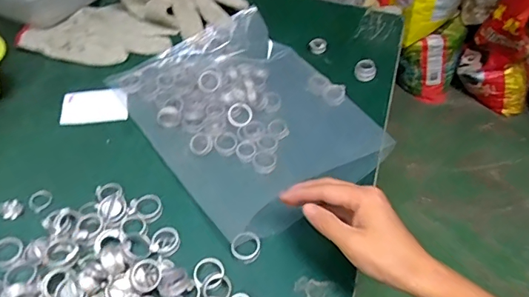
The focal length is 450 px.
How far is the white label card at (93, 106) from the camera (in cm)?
54.7
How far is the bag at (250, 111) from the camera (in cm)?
53.5
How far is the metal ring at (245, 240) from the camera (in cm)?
42.7
